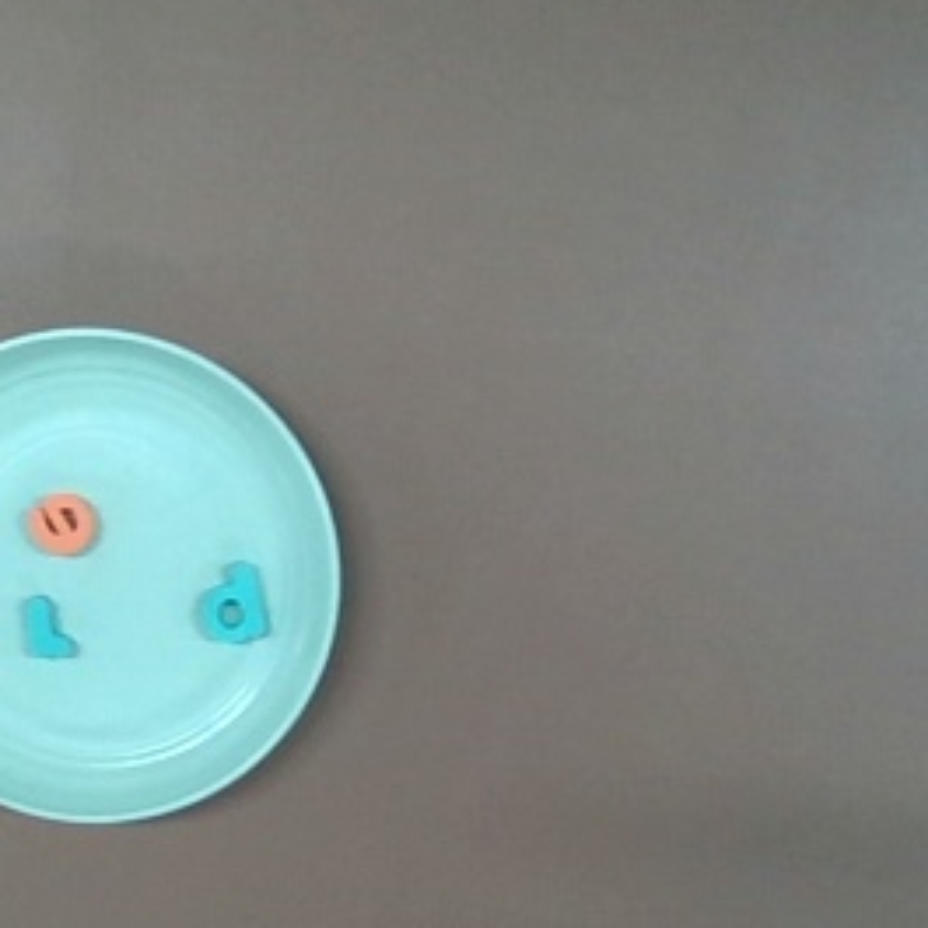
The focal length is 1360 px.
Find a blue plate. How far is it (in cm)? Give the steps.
Position in the image: (106, 688)
Edge pixels: (89, 330), (89, 821)
Apparent size = 821 - 330 = 491 px
Physical size ~ 19.8 cm
Depth = focal length * physical size / apparent size = 1360 * 19.8 / 491 = 54.8 cm
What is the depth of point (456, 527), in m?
0.560
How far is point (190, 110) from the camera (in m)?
0.537
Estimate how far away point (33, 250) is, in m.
0.546
